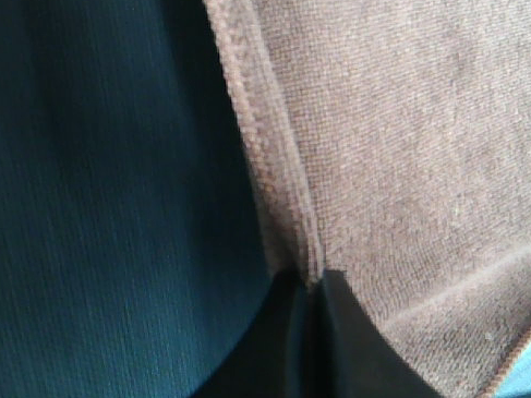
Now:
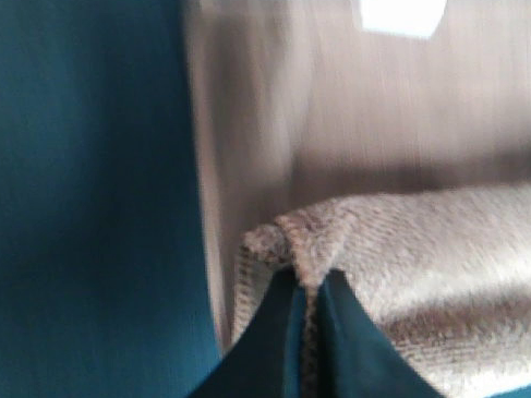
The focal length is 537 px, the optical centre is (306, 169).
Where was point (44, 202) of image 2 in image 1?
out of view
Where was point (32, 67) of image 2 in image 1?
out of view
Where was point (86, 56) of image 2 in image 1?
out of view
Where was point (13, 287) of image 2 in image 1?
out of view
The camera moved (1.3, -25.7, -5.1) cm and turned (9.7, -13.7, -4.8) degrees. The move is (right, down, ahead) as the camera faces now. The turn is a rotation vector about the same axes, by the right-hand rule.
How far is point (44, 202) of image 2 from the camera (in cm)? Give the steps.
Match in image 1: out of view, so can't triangulate
Estimated depth ~ 16.0 cm
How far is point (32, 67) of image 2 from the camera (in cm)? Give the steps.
Match in image 1: out of view, so can't triangulate
Estimated depth ~ 15.6 cm
